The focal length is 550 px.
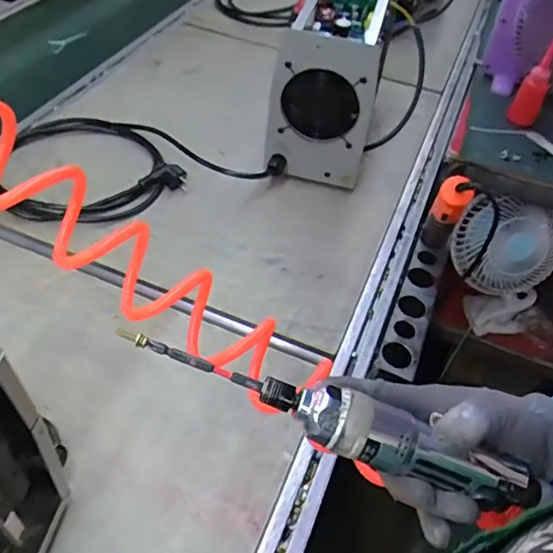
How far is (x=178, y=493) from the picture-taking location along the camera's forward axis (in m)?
0.547

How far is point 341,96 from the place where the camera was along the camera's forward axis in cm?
76.1

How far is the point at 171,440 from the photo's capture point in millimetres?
602

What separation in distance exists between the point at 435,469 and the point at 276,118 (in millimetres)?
605

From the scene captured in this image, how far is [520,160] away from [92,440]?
755mm

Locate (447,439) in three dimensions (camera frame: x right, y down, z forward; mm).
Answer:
(99, 94, 323)

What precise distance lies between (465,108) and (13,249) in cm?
81.9

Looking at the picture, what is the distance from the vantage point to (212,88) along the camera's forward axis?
103.7 cm

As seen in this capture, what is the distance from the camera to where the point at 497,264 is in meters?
1.043

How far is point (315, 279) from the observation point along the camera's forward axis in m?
0.759

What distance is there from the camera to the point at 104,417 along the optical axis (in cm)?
60.1

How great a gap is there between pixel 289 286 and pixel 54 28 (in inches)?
39.30

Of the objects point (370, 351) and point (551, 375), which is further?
point (551, 375)

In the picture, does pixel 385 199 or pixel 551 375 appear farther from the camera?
pixel 551 375

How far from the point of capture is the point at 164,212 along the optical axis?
31.75 inches

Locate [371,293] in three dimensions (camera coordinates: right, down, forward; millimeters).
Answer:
(129, 22, 753)

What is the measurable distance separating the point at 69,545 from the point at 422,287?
0.545m

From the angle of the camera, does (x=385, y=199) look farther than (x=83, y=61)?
No

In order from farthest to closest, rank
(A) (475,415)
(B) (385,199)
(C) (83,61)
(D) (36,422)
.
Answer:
(C) (83,61) > (B) (385,199) > (D) (36,422) > (A) (475,415)

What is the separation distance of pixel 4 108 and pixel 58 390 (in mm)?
355

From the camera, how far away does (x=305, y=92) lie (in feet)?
2.541

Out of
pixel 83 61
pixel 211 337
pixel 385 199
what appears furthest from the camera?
pixel 83 61

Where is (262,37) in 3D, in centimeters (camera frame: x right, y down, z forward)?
(-2.7, -46.7, 106.4)
